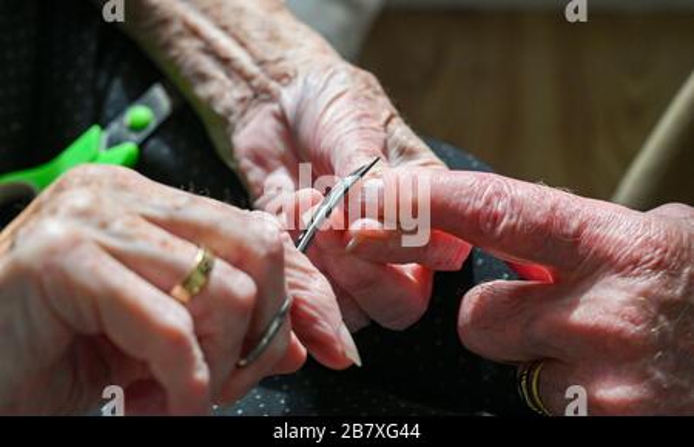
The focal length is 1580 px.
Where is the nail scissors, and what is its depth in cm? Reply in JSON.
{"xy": [303, 248], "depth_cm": 57.1}
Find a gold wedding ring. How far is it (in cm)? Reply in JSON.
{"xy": [195, 276], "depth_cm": 47.6}
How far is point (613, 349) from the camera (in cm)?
54.3
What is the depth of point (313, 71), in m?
0.68
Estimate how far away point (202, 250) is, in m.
0.48
